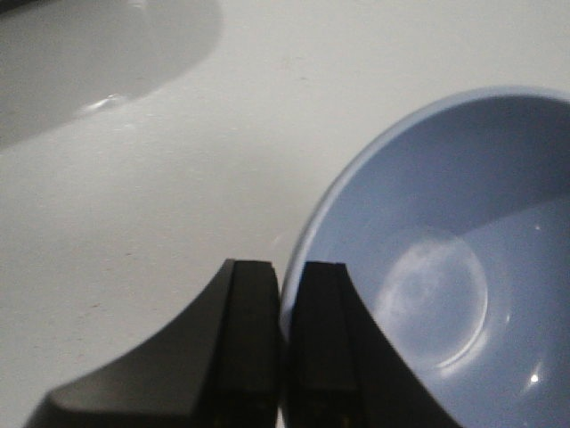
How much distance separates the camera from point (520, 207) (cm)? Answer: About 16.2 centimeters
How much distance separates the camera from point (277, 297) (cm)? Answer: About 10.2 centimeters
How much distance separates the camera from point (264, 35) (cm)? Answer: About 31.8 centimeters
How much distance separates the camera from point (187, 202) (cm)? Answer: About 29.5 centimeters
How much distance separates the camera from point (511, 378) (cm)? Answer: About 16.2 centimeters
